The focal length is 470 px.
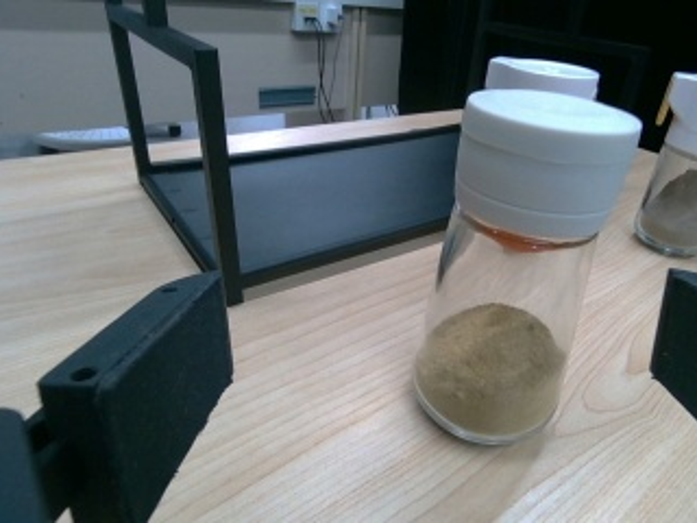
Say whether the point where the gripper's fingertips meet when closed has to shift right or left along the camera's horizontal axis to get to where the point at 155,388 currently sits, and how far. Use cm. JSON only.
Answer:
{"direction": "left", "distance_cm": 4.8}

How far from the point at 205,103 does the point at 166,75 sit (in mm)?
1500

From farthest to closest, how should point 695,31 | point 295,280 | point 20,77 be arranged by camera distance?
point 20,77 > point 695,31 > point 295,280

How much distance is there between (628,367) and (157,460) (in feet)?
0.933

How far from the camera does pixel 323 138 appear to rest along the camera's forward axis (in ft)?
2.023

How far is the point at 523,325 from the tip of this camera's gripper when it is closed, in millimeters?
92

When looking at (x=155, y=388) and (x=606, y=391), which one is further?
(x=606, y=391)

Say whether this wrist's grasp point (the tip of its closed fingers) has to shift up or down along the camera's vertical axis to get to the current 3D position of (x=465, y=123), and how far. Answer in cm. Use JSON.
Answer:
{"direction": "up", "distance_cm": 5.8}

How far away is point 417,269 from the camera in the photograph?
362mm

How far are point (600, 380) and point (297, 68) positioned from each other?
1.705 metres

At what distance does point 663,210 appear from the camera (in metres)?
0.385

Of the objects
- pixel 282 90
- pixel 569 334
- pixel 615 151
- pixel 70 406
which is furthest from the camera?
pixel 282 90

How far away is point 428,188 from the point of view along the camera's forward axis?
0.473 meters

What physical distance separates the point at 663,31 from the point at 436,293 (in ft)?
3.001

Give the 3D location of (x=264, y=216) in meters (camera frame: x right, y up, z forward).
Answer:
(-0.069, 0.037, 0.401)

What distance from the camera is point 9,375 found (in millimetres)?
253

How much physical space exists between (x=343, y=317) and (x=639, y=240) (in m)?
0.305

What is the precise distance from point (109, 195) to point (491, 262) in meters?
0.381

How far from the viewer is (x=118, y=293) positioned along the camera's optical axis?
12.49 inches

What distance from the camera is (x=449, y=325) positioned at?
0.204 metres

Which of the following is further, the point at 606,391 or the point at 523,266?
the point at 606,391

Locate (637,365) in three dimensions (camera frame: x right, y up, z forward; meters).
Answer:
(0.177, -0.064, 0.275)

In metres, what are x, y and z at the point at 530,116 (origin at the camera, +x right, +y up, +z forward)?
(0.060, 0.048, 0.151)

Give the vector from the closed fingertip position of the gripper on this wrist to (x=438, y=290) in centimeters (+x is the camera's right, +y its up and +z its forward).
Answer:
(2.1, -0.6, 9.8)

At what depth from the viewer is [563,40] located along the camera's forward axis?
0.506 meters

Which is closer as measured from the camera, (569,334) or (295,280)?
(569,334)

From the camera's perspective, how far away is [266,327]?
293 millimetres
